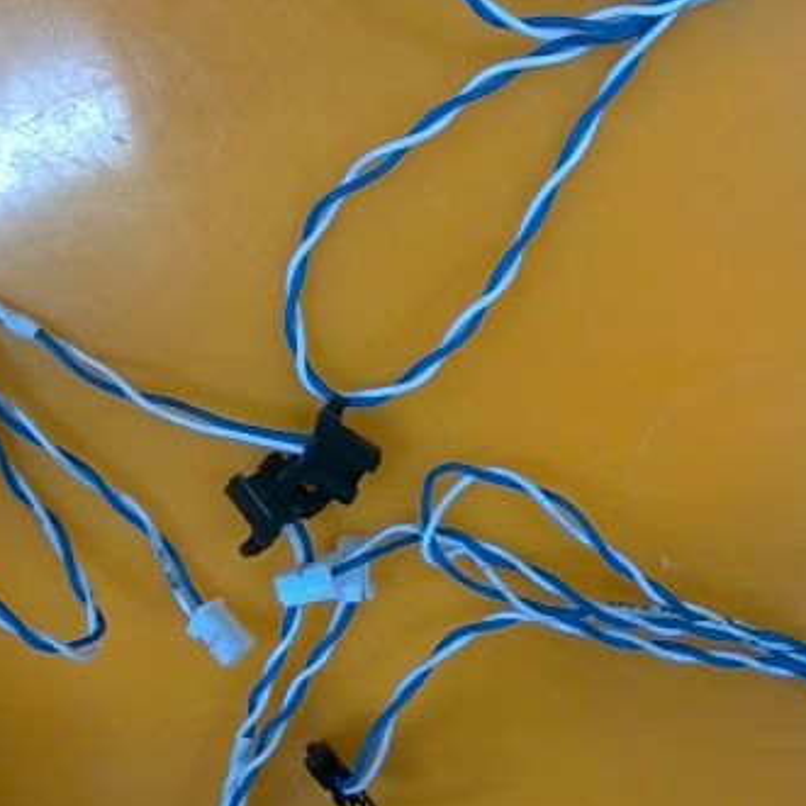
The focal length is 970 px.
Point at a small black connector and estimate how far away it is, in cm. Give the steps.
Location: (300, 480)
Edges: (247, 524), (361, 437)
Size in pixels = √((361 - 247)² + (524 - 437)²) = 143 px
Real size ≈ 1.9 cm
Depth = focal length · real size / size in pixels = 970 · 1.9 / 143 = 12.9 cm
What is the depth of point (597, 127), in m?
0.120
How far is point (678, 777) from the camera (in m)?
0.148
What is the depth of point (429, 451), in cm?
13.3
